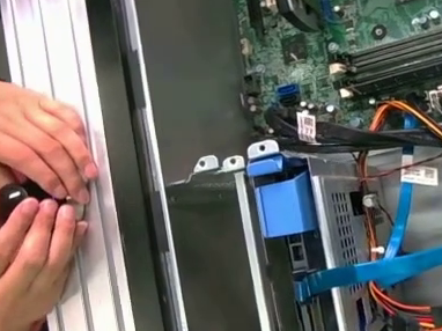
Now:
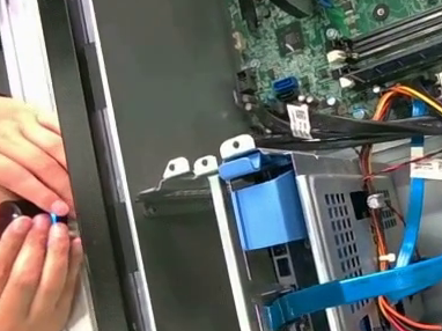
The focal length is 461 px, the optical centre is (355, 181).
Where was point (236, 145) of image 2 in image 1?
[262, 148]
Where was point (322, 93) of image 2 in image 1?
[321, 100]
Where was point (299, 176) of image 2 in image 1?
[313, 177]
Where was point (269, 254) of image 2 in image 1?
[285, 241]
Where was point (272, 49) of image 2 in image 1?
[277, 56]
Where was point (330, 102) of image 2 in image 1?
[329, 109]
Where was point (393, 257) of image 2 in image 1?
[383, 249]
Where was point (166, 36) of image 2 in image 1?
[187, 42]
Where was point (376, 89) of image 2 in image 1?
[372, 101]
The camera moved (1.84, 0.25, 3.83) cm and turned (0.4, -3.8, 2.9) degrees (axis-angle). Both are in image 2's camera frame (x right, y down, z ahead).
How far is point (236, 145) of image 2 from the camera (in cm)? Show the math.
In image 1: (262, 148)
Lens distortion: small
Corrected for the turn = (262, 148) rotated by (-0.4, 3.8, -2.9) degrees = (292, 156)
Parallax in x = 292 - 236 = 56 px
Pixels from centre = 292 - 355 = -63 px
Depth = (focal length * move right - pixels from centre * move ahead) / parallax = (461 * 1.84 - (-63) * 3.83) / 56 = (848.24 - (-241.29)) / 56 = 1089.53 / 56 = 19.5 cm
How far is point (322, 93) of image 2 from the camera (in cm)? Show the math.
In image 1: (321, 100)
Lens distortion: small
Corrected for the turn = (321, 100) rotated by (-0.4, 3.8, -2.9) degrees = (348, 105)
Parallax in x = 348 - 322 = 26 px
Pixels from centre = 348 - 355 = -7 px
Depth = (focal length * move right - pixels from centre * move ahead) / parallax = (461 * 1.84 - (-7) * 3.83) / 26 = (848.24 - (-26.81)) / 26 = 875.05 / 26 = 33.7 cm
